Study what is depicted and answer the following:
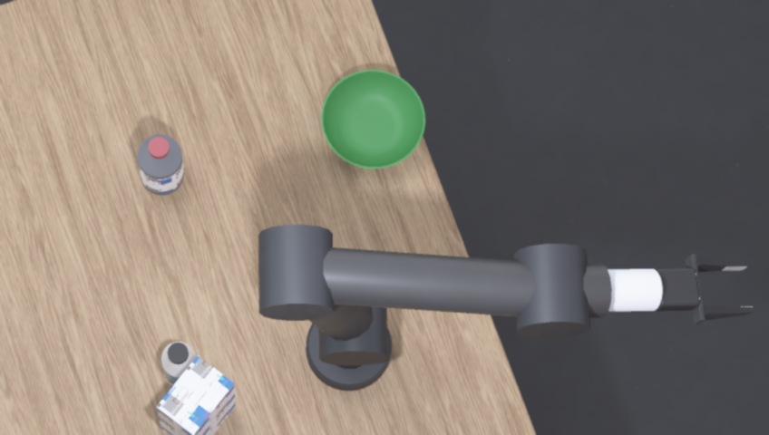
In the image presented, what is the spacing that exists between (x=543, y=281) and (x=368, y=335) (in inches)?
13.02

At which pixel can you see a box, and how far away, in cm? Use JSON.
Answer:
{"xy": [197, 401], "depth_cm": 334.9}

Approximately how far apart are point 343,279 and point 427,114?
61.60 inches

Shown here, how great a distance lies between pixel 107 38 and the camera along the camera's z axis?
367.2cm

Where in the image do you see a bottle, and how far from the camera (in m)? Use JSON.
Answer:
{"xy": [160, 164], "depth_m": 3.500}

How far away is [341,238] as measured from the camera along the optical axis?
3.60m

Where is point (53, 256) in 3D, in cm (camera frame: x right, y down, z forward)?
(-49.8, 5.8, 357.4)

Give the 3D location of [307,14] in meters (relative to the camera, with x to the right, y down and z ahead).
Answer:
(-0.119, -0.315, 3.700)

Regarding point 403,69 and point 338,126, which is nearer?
point 338,126

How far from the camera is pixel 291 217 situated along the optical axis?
3.61m

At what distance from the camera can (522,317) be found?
10.248 feet

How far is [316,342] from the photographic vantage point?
3.52 meters

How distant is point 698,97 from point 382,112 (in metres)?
1.17

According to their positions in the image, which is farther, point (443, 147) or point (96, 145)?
point (443, 147)

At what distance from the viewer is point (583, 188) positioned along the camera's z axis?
4.59 meters

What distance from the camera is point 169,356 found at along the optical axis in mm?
3409

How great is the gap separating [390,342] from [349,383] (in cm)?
8.8

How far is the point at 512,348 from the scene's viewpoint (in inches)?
177.00
